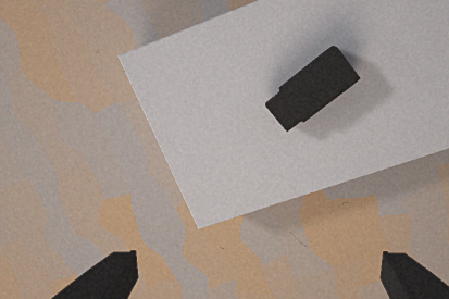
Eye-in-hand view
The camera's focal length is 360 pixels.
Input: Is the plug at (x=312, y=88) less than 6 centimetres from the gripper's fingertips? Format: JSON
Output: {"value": false}
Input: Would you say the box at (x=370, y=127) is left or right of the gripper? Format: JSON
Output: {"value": "right"}
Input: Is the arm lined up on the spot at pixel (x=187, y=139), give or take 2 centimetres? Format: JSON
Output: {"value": false}
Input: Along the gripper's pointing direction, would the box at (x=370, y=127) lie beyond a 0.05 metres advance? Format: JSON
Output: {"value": true}
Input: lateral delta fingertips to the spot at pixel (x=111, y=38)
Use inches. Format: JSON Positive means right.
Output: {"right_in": -4.1}
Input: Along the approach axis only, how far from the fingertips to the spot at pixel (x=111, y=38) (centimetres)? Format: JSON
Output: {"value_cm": 16.0}
